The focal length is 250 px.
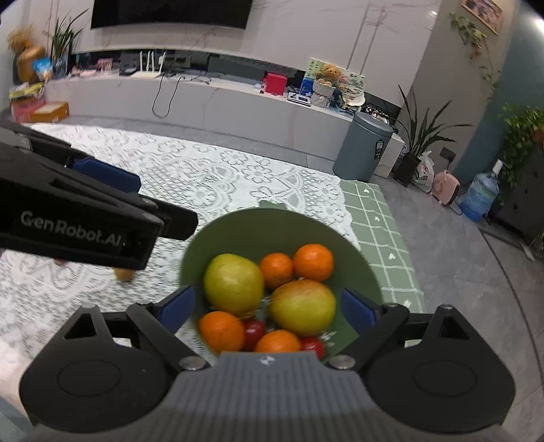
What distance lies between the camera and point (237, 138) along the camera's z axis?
156.7 centimetres

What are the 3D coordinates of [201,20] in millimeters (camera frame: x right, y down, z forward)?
(-424, -1326, 1173)

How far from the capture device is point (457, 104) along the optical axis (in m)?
1.404

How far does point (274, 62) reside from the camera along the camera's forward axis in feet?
4.760

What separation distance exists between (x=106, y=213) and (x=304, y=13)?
1796 millimetres

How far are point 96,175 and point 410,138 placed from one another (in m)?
1.926

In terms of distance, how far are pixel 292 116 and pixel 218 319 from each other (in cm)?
147.4

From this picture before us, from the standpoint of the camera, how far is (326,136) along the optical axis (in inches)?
59.70

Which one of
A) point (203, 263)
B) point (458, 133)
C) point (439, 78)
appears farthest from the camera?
point (458, 133)

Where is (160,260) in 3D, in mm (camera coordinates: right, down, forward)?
(-136, 39, 300)

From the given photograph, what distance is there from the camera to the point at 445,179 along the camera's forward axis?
1.604 m

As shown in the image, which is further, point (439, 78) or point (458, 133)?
point (458, 133)

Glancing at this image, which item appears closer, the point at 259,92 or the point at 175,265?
the point at 175,265

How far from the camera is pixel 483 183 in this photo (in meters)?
1.516

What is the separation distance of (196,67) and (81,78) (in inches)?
35.25

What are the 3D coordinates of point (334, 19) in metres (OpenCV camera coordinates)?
(0.431, -1.359, 1.190)

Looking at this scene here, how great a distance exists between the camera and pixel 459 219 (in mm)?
1601

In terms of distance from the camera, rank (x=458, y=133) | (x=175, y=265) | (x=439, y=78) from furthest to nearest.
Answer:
(x=458, y=133) > (x=439, y=78) > (x=175, y=265)

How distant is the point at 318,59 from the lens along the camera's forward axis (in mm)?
1403

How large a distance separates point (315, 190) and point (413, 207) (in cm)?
131.9

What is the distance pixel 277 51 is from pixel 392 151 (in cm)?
102.9

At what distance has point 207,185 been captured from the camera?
435mm
